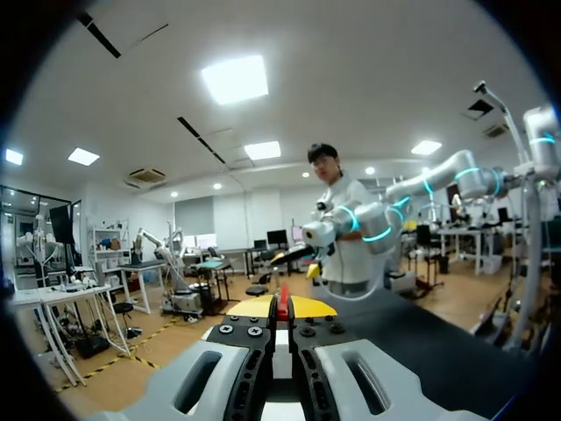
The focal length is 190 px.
<question>Ranking the point at (310, 69) and the point at (296, 174) by distance from the camera, which comes out farther?</question>
<answer>The point at (296, 174)</answer>
<question>What's the distance to the point at (391, 156) from the camera position?</question>
<answer>382 cm</answer>
<question>Is it the point at (283, 170) or the point at (303, 131) that's farther from the camera?</question>
<answer>The point at (283, 170)</answer>
